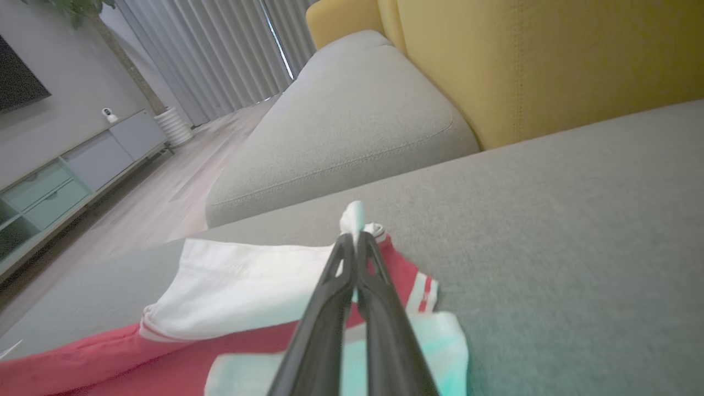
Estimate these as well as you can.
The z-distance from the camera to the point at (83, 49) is 232.6 cm.
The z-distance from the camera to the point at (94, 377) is 17.5 cm.
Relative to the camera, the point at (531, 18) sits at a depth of 29.9 cm.
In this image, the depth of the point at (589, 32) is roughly 29.2 cm.
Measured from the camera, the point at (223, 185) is 55.9 cm away.
